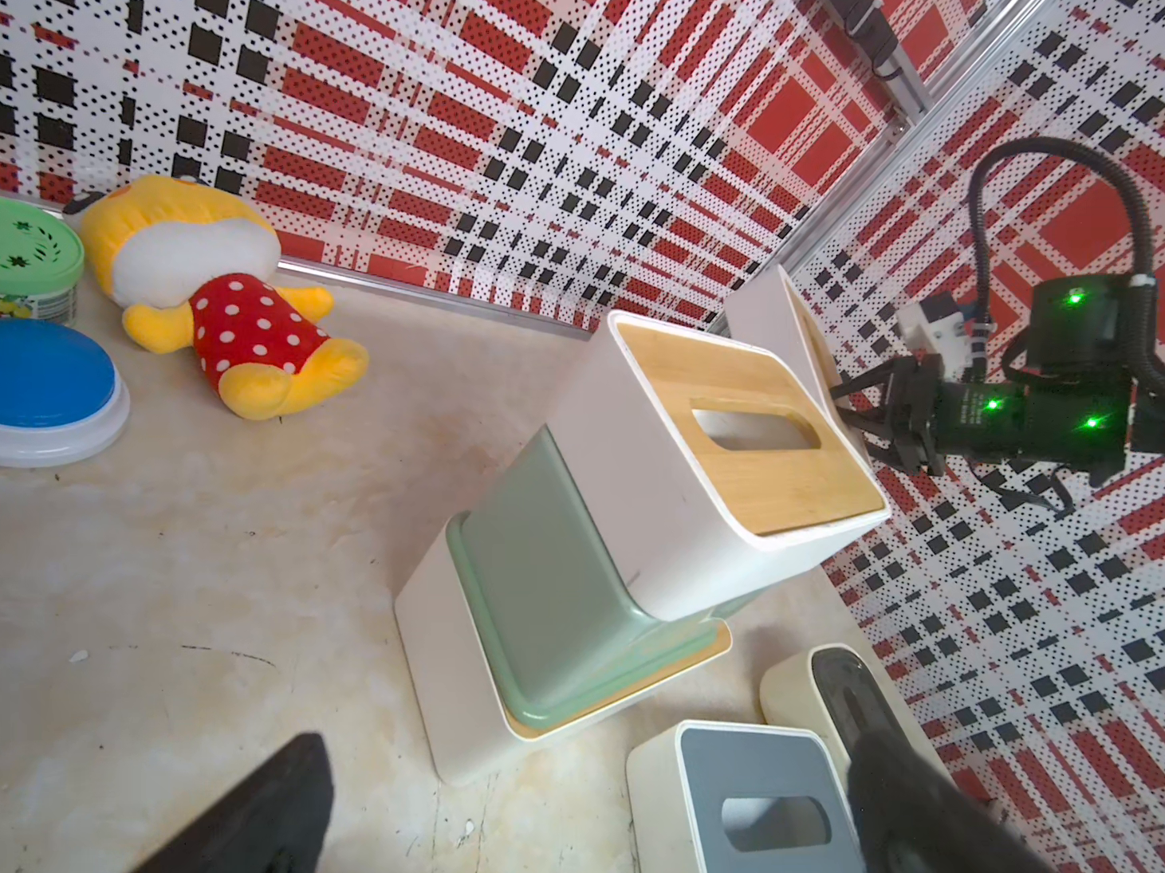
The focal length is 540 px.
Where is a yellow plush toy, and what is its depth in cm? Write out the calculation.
Position in the image: (185, 252)
Opposite edges: (149, 350), (277, 237)
Size in the image = sqrt((277 - 149)^2 + (350 - 237)^2) = 171 px
True size: about 11.9 cm
Depth = focal length * true size / size in the image = 540 * 11.9 / 171 = 37.6 cm
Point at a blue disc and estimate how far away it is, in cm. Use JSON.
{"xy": [20, 371], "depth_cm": 30.0}
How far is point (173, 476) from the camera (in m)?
0.343
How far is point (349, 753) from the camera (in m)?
0.311
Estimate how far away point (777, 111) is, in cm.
66.1
